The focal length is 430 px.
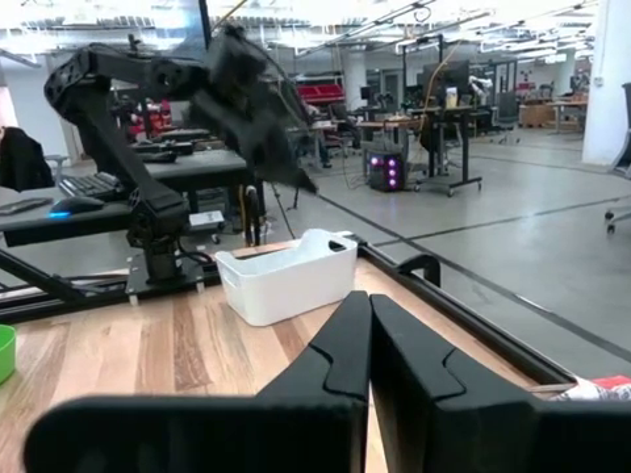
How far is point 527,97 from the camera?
585.1 centimetres

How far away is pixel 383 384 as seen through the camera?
8.3 cm

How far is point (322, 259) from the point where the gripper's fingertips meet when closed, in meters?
0.491

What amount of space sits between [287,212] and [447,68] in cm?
229.9

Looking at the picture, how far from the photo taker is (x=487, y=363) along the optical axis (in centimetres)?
47.6

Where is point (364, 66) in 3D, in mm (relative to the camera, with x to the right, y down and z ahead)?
(645, -2210, 5501)

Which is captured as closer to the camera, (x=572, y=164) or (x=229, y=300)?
(x=229, y=300)

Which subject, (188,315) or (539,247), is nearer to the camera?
(188,315)

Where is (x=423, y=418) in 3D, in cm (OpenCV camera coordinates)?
(1.6, 2.7, 6.1)

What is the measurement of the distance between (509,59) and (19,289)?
6320 mm

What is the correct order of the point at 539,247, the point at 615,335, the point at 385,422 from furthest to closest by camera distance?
the point at 539,247 → the point at 615,335 → the point at 385,422

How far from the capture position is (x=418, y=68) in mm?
5447

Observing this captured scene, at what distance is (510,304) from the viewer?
92.37 inches

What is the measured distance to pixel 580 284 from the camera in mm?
2508

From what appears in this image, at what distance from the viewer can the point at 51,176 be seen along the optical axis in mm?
3779

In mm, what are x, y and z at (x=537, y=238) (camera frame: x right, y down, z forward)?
(1771, 15, 3318)

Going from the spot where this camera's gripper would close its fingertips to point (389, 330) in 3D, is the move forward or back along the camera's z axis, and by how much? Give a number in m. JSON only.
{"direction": "back", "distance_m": 0.028}

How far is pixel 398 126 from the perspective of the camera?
5.181 metres

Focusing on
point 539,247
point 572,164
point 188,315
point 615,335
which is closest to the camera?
point 188,315

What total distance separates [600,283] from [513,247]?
2.331 ft

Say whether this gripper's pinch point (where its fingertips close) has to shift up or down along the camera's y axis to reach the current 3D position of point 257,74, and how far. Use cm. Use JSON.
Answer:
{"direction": "up", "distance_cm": 23.0}

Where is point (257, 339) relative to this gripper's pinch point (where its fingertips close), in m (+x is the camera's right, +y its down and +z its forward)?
(-0.092, 0.119, 0.463)

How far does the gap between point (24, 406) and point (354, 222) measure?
367.1 centimetres

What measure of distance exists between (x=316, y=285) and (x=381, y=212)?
151.34 inches

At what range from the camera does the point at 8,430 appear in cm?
43.6

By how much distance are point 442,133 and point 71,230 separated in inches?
175.31
